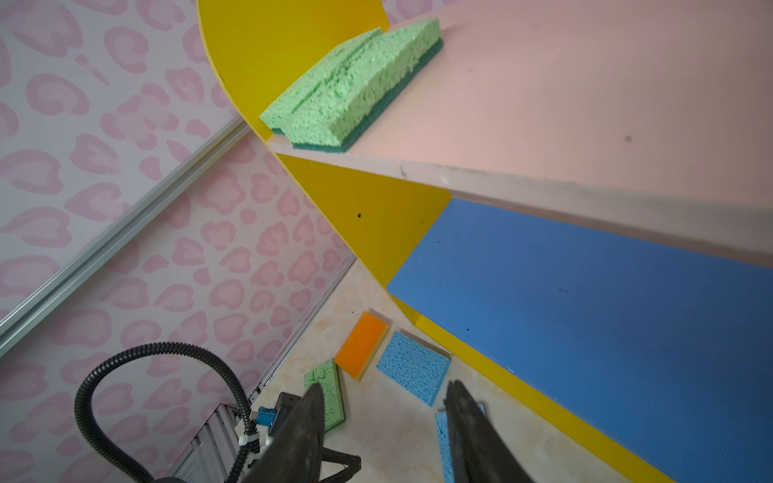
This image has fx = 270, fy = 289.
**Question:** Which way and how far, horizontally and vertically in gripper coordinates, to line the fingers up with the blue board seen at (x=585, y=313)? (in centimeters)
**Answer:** right: 22.0, down: 10.7

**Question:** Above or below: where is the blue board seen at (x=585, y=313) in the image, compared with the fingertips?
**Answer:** above

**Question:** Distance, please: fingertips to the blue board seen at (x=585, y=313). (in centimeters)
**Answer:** 29.4

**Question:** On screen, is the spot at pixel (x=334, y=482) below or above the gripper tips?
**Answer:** below

